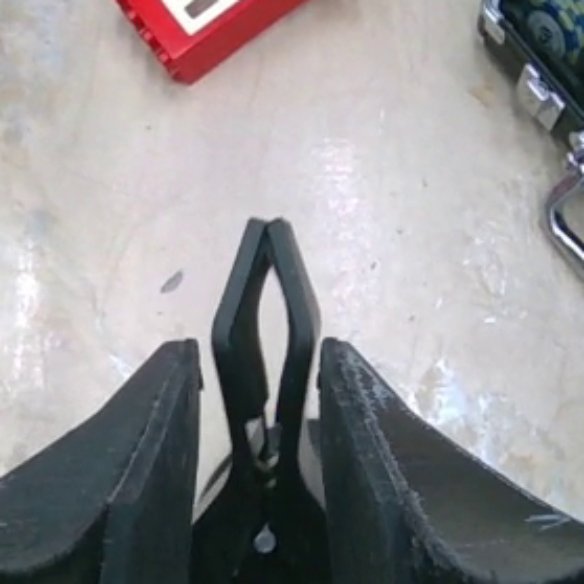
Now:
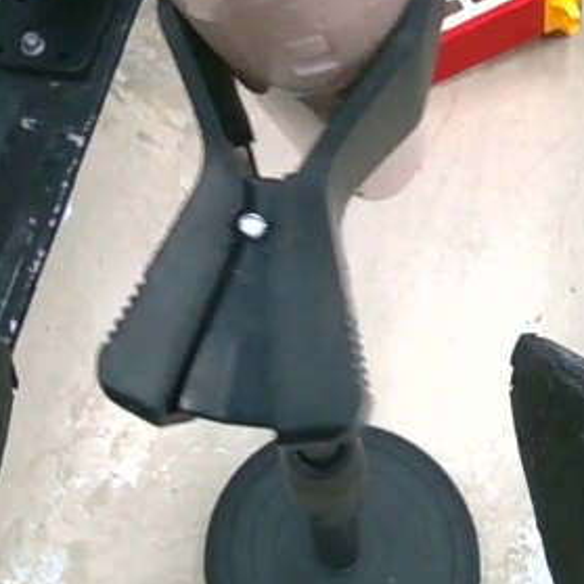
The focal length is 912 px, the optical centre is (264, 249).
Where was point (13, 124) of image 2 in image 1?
out of view
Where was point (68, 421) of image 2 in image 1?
out of view
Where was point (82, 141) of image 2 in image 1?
out of view
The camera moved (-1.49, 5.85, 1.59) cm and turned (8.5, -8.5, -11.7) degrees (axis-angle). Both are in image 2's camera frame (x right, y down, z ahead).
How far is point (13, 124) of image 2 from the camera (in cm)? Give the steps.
Match in image 1: out of view, so can't triangulate
Estimated depth ≈ 49.9 cm
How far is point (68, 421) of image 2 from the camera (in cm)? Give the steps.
Match in image 1: out of view, so can't triangulate
Estimated depth ≈ 41.5 cm
